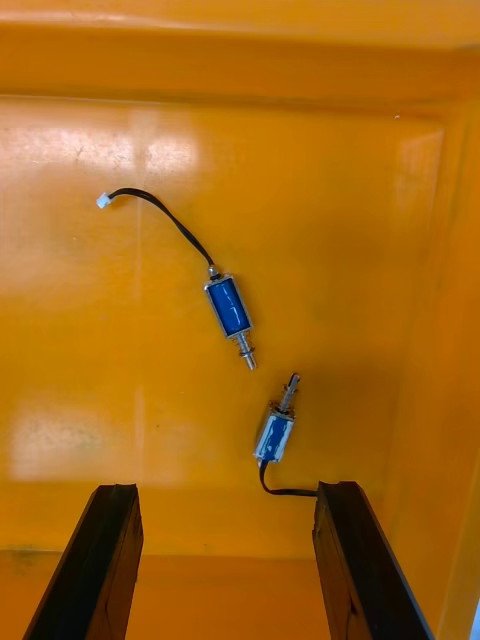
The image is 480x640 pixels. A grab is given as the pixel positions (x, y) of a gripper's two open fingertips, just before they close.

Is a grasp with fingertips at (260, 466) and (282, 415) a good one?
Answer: No

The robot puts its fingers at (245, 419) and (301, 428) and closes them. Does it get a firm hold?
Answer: Yes

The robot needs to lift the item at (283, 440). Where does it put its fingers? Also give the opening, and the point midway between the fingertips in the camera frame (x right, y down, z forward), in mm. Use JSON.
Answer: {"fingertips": [[247, 402], [309, 418]], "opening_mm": 37, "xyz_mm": [27, 57, 224]}

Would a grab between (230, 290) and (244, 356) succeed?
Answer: No

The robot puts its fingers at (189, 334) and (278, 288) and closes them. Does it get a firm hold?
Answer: Yes

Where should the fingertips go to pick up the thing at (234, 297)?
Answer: [[205, 336], [270, 311]]

